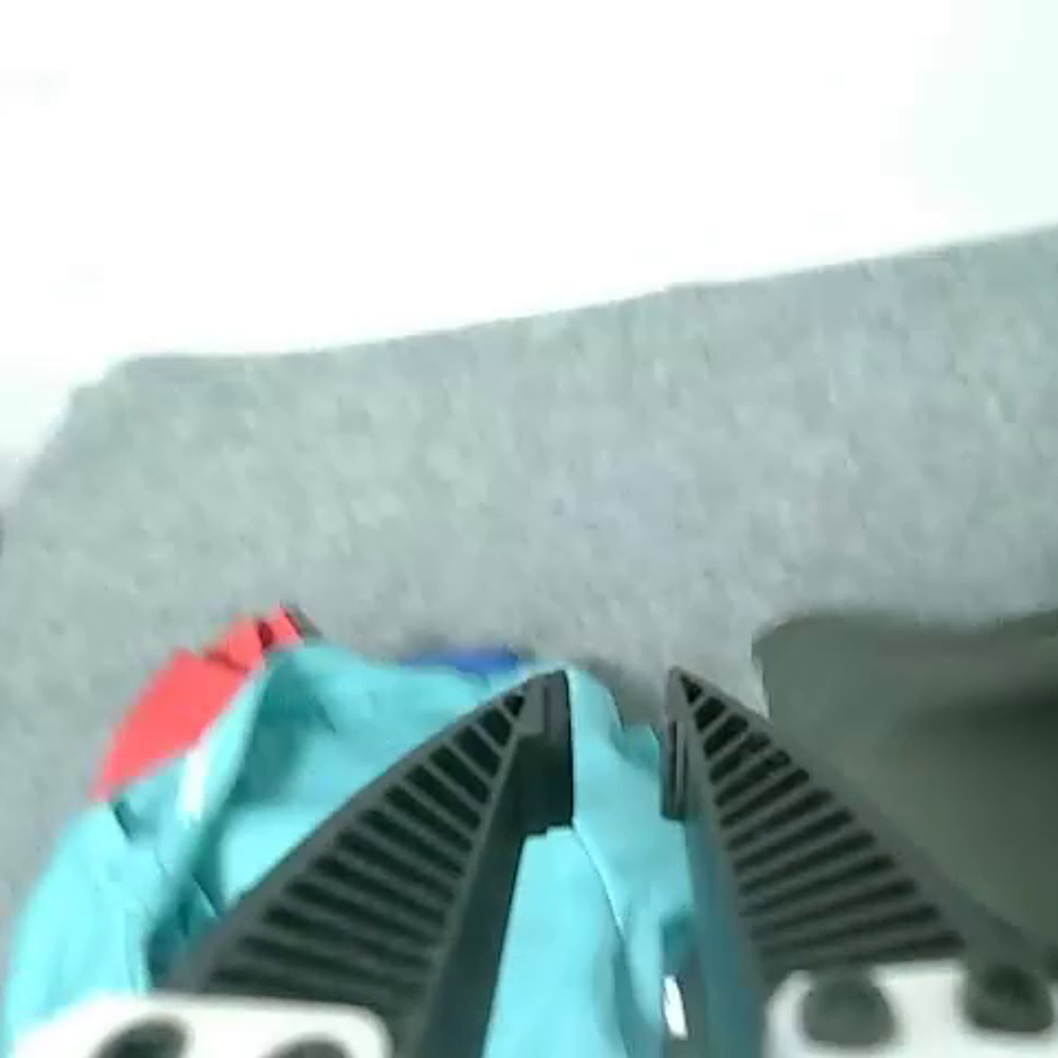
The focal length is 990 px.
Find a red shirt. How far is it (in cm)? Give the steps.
Position in the image: (181, 702)
Edge pixels: (89, 793), (278, 608)
Apparent size = sqrt((278 - 89)**2 + (793 - 608)**2) = 264 px
Real size ~ 11.6 cm
Distance = focal length * real size / apparent size = 990 * 11.6 / 264 = 43.5 cm
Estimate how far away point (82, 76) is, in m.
0.448
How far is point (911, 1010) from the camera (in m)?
0.073
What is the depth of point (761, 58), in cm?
41.7
